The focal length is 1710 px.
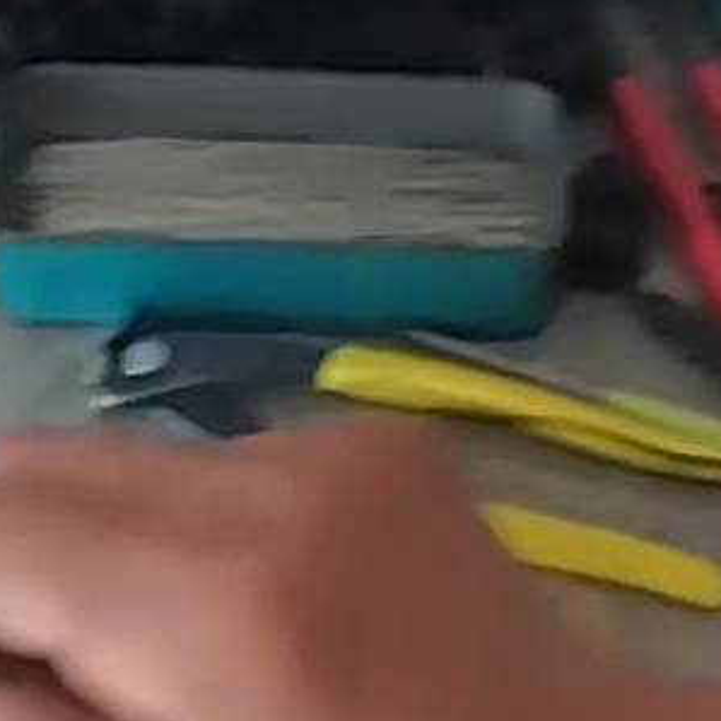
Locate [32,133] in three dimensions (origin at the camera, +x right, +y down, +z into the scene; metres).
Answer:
(-0.088, -0.061, 0.454)

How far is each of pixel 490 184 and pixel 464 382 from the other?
8.1 centimetres

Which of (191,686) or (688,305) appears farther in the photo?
(688,305)

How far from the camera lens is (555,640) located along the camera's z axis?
0.816ft

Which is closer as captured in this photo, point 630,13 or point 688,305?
point 688,305

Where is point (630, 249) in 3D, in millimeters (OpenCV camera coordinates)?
(73, -30, 473)

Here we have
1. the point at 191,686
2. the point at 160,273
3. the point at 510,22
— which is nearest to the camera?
the point at 191,686

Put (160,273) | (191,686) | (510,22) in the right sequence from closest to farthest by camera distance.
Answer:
1. (191,686)
2. (160,273)
3. (510,22)

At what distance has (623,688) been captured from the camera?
0.249 meters

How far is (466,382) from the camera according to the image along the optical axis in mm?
437

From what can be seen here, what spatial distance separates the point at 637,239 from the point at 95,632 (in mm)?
283

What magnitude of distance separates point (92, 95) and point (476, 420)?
135 mm

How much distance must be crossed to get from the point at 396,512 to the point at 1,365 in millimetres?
224

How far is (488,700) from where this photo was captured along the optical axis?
234 millimetres

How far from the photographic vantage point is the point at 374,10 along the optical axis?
1.679 feet

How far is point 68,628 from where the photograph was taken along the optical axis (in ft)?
0.735

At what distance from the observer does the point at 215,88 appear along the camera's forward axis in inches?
18.17

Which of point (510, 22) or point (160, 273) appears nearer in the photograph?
point (160, 273)

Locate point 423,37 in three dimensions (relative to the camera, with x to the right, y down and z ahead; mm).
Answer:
(19, -97, 513)

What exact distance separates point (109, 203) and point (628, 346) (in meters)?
0.144

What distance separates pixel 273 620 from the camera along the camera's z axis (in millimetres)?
218

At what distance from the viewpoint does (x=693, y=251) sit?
1.548 feet
